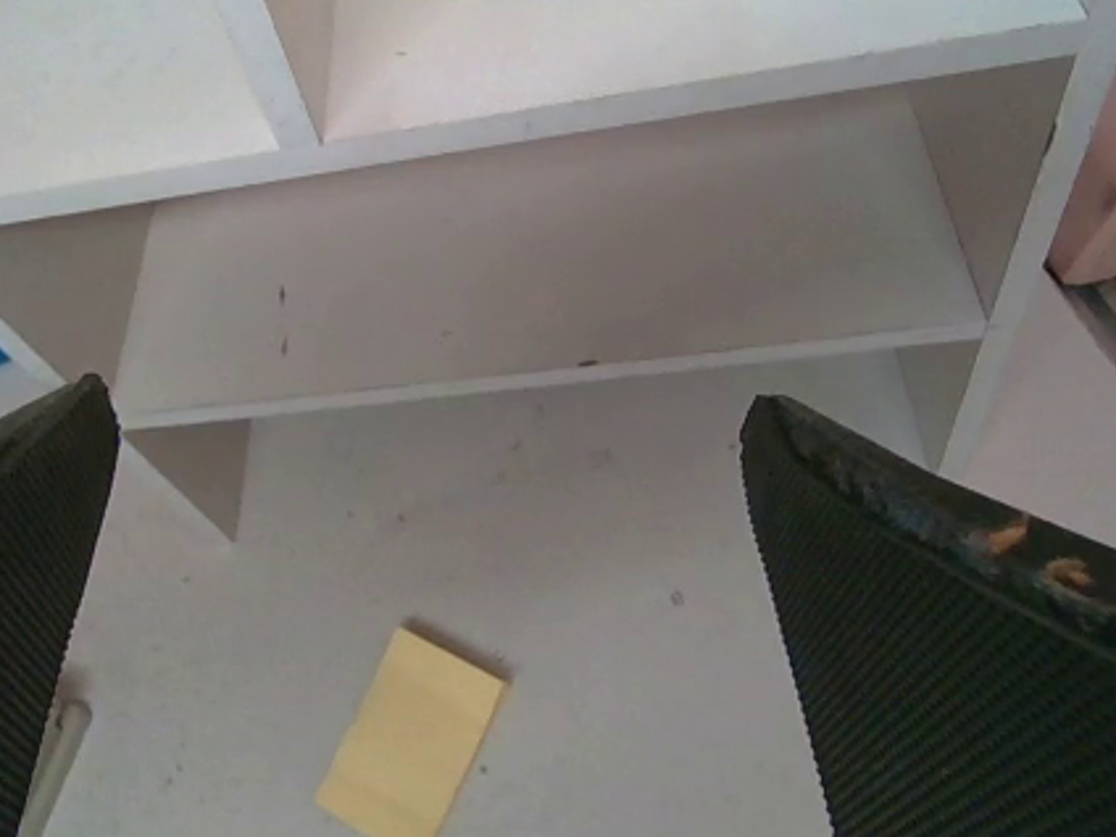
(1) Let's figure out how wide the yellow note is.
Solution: roughly 4.9 centimeters
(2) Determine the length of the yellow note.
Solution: roughly 7.5 centimeters
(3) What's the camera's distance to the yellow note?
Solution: roughly 41.8 centimeters
